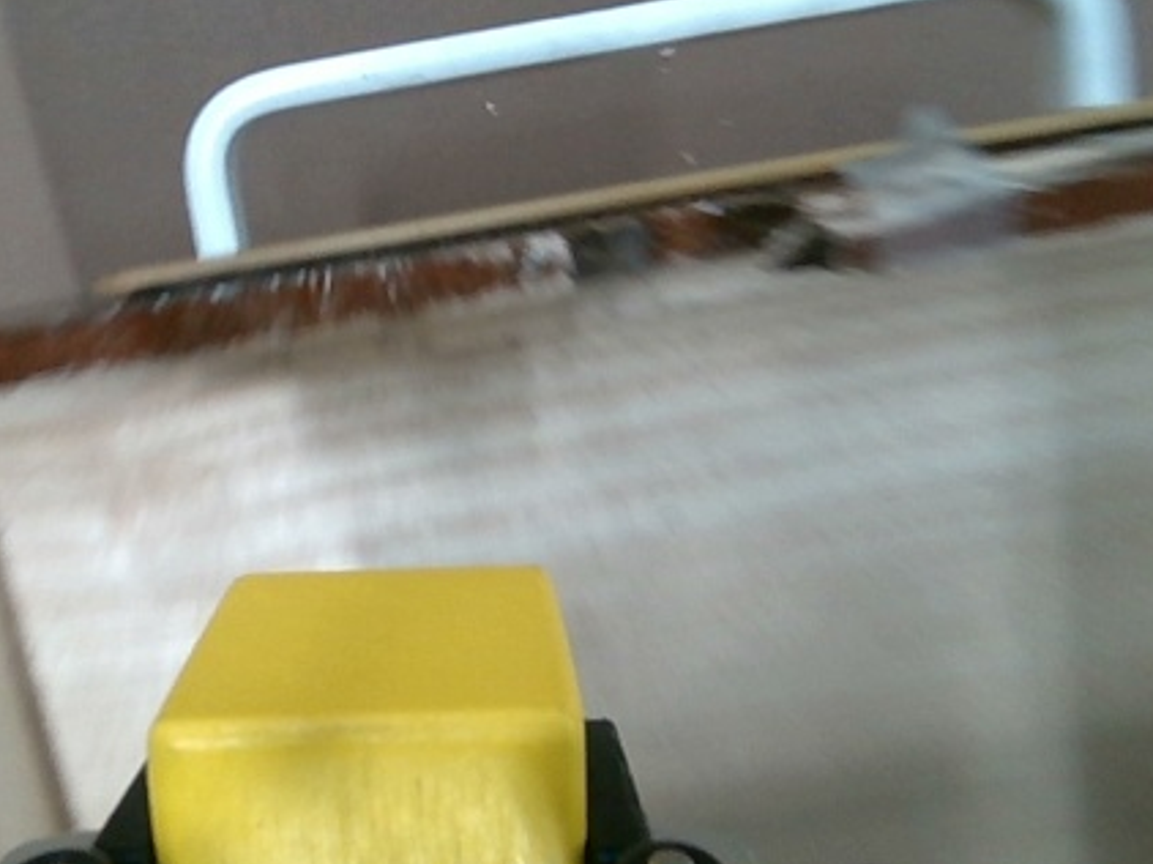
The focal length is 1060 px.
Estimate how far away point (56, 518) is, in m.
0.220
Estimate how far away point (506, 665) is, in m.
0.132
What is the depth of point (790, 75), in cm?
29.8
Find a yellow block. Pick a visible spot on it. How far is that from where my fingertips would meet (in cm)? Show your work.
Where the fingertips would meet: at (390, 769), depth ≈ 16.4 cm
Yellow block: at (372, 775), depth ≈ 11.8 cm
Forward = object depth - fingertip depth = 11.8 - 16.4 = -4.6 cm
Right of the fingertips ≈ 0.1 cm
Down from the fingertips ≈ -1.6 cm
Straight-line distance = sqrt(forward^2 + right^2 + down^2) = sqrt((-4.6)^2 + 0.1^2 + (-1.6)^2) = 4.9 cm
